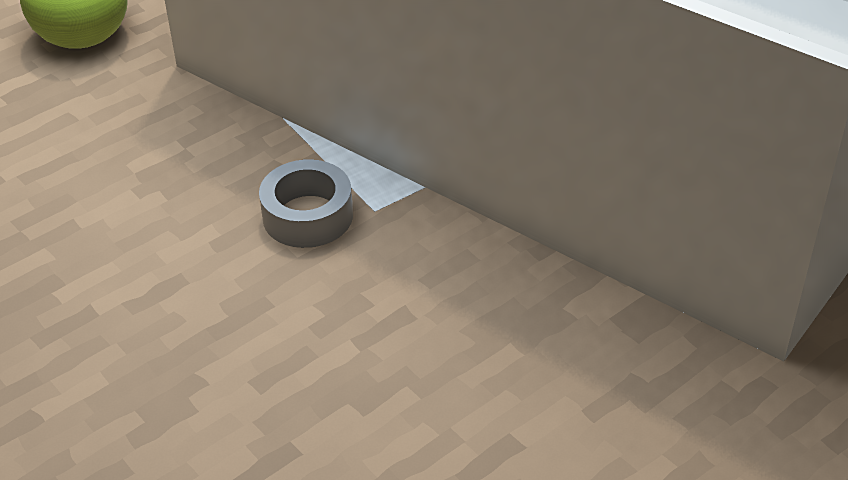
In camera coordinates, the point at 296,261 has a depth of 27in.
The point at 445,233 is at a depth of 28in.
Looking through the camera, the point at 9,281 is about 27in away.
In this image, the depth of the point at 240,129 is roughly 30in.
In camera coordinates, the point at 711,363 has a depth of 25in.
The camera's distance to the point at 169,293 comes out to 26in.
